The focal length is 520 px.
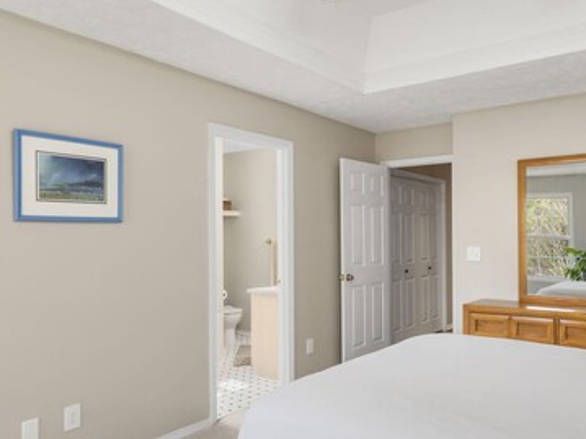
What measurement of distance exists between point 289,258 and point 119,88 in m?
1.78

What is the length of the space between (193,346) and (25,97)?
5.75 ft

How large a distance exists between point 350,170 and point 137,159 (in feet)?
6.60

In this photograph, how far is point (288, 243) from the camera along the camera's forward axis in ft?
13.9

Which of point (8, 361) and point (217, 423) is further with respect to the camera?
point (217, 423)

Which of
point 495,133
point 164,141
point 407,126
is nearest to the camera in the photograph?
point 164,141

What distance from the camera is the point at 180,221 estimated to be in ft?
11.5

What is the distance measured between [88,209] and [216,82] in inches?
50.2

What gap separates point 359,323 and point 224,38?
9.39 ft

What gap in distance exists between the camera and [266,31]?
3.07 m

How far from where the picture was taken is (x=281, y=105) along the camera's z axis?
4216 mm

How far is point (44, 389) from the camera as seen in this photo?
2.82m

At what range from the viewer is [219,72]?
11.5 ft

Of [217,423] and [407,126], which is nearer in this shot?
[217,423]

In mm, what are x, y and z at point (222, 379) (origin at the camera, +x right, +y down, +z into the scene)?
(-612, 1449, 4764)

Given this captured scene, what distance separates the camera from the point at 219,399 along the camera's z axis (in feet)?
13.8

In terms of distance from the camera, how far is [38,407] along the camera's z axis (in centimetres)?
279

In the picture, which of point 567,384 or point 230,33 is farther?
point 230,33

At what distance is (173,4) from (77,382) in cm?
203

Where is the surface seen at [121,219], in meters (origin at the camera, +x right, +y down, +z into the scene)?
(-0.97, 0.01, 3.18)

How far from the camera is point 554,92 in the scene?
12.0 feet

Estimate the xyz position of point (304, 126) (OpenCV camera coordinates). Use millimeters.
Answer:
(116, -783, 4450)

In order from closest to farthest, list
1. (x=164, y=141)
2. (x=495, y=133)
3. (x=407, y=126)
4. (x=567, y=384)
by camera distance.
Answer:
(x=567, y=384), (x=164, y=141), (x=495, y=133), (x=407, y=126)
